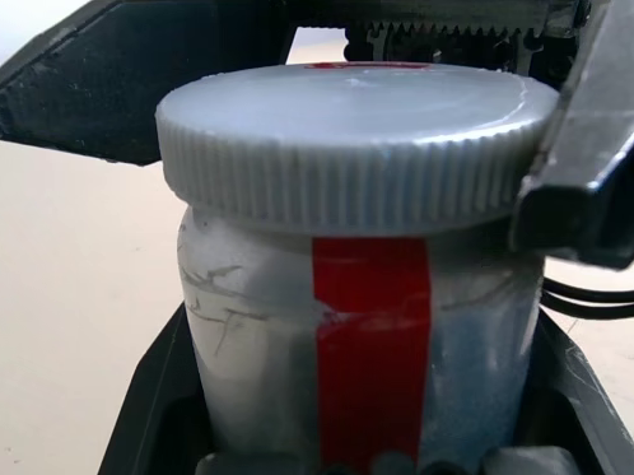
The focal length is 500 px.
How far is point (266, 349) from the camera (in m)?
0.07
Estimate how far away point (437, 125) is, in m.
0.06
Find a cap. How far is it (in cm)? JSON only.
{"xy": [322, 149], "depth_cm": 5.8}
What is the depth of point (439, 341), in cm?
6.8
